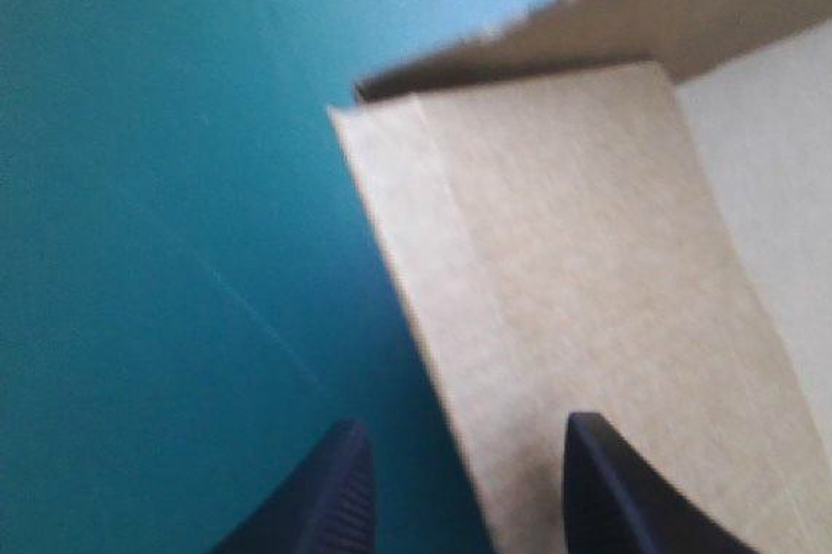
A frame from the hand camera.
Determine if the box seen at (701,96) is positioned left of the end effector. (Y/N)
N

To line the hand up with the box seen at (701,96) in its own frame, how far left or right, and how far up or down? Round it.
Right: 3 in, then up: 2 in

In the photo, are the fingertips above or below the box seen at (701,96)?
Below

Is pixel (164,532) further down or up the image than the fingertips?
Down

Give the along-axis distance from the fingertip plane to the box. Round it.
Approximately 5 in

